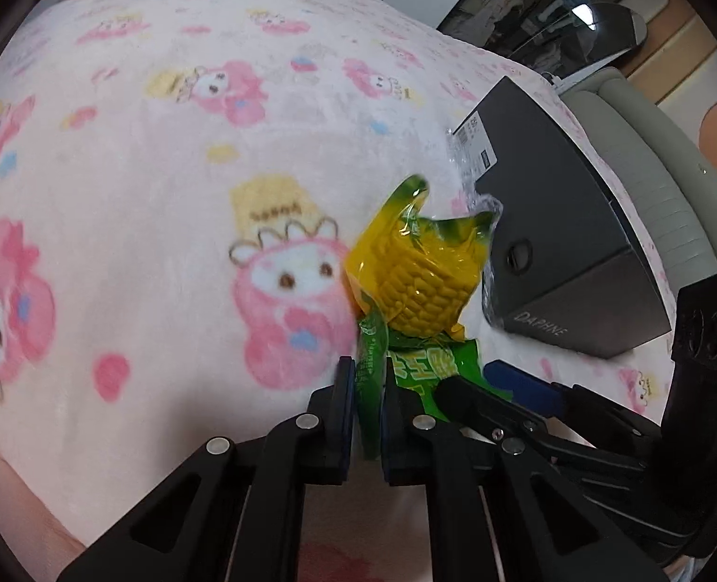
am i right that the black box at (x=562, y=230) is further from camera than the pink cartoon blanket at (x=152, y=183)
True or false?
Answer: true
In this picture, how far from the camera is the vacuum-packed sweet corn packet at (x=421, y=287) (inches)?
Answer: The camera is 4.8 in from the vacuum-packed sweet corn packet at (x=421, y=287).
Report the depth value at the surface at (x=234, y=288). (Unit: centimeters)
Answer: That's 10.7 cm.
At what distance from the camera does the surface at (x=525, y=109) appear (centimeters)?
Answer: Around 18.5 cm.
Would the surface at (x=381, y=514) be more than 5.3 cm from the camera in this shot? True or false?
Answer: true
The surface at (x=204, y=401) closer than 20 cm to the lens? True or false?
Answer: true
